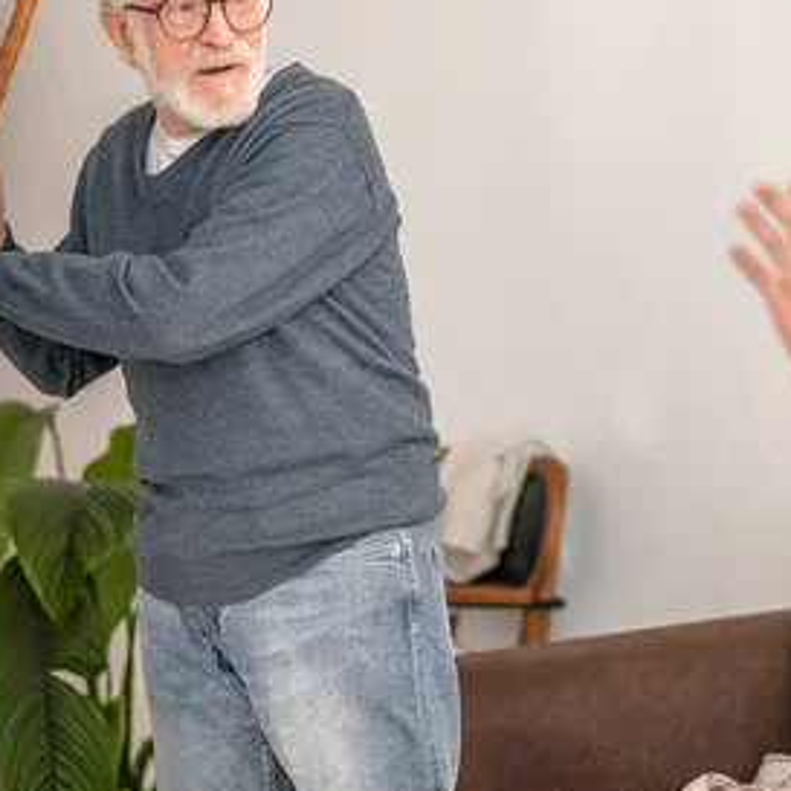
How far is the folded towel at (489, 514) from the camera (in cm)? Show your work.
Endpoints: (475, 440), (475, 581)
Physical size ≈ 22.0 cm
Apparent size = 581 - 440 = 141 px
Focal length ≈ 2300 px
Distance = focal length * physical size / apparent size = 2300 * 22.0 / 141 = 358.9 cm
